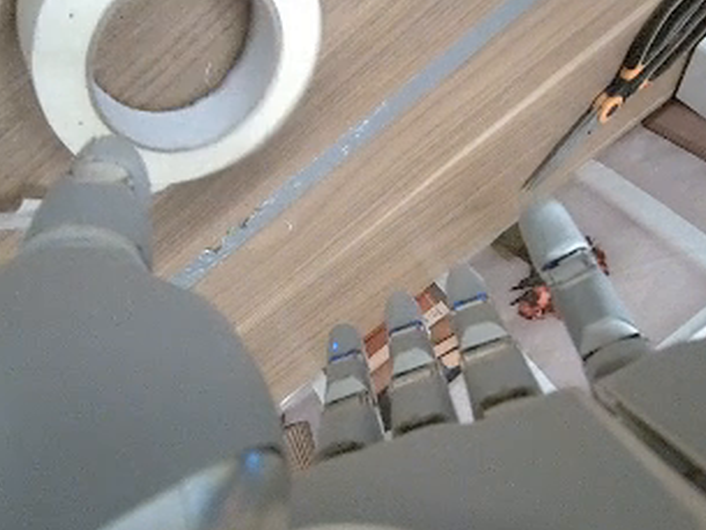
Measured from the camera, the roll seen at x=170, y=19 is 217mm away.
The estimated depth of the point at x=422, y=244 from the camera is 495mm.
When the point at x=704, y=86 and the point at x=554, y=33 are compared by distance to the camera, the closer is the point at x=554, y=33.
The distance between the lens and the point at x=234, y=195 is 309mm.
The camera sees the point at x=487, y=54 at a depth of 356mm.
